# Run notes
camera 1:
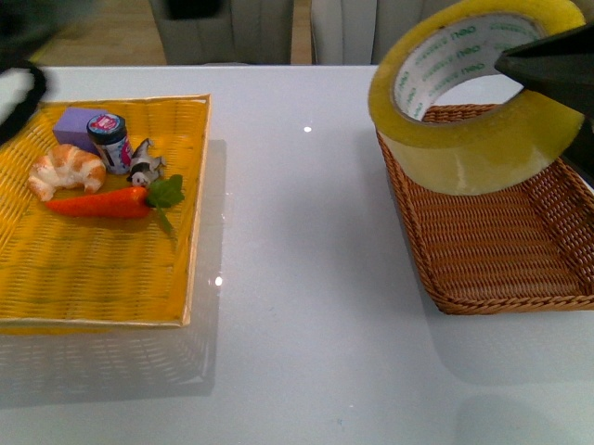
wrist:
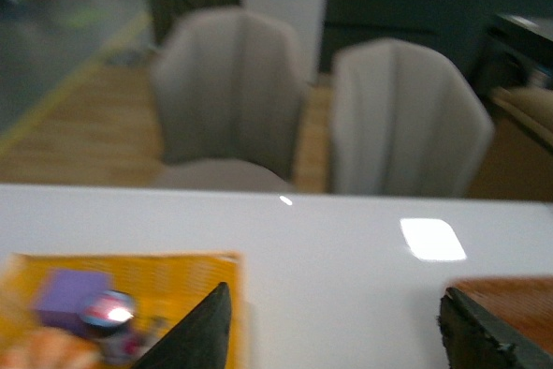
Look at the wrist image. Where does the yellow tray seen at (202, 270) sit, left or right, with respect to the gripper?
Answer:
left
